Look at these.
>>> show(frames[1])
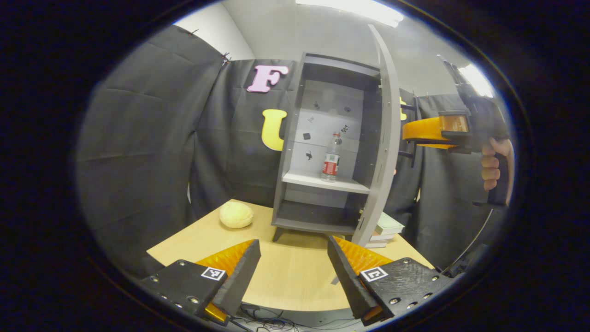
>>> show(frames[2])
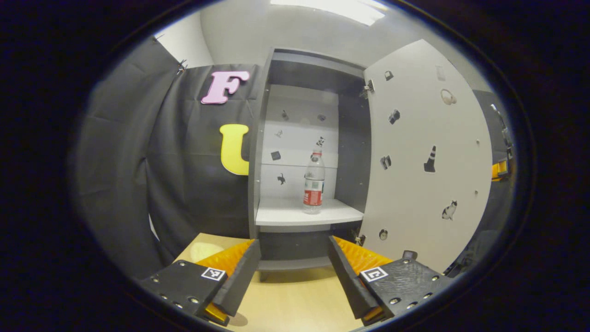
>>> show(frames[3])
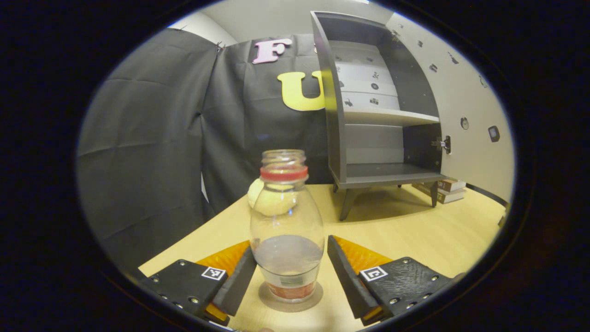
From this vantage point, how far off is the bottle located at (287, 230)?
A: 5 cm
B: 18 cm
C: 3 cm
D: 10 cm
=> D
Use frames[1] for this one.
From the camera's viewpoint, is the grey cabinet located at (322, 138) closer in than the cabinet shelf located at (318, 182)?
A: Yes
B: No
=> B
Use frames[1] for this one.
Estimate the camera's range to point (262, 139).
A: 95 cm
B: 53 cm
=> A
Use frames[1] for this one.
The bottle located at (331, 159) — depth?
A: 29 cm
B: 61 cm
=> B
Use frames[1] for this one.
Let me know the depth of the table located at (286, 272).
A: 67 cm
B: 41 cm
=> B
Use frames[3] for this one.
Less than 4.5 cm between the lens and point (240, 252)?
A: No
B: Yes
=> A
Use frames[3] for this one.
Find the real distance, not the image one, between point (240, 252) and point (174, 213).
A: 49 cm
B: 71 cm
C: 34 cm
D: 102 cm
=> B
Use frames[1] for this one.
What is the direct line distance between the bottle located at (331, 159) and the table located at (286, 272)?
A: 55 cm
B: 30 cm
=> A
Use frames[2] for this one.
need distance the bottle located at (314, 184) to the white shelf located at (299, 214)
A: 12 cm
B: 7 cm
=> A
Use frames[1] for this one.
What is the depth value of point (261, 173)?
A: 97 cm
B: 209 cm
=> A
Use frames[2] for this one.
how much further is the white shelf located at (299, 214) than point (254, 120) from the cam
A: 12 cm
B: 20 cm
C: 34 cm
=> A
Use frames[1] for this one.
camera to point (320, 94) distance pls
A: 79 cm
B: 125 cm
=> A
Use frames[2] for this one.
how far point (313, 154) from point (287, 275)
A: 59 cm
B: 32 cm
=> A
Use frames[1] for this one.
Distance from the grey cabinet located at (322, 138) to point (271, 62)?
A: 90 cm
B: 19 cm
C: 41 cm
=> A
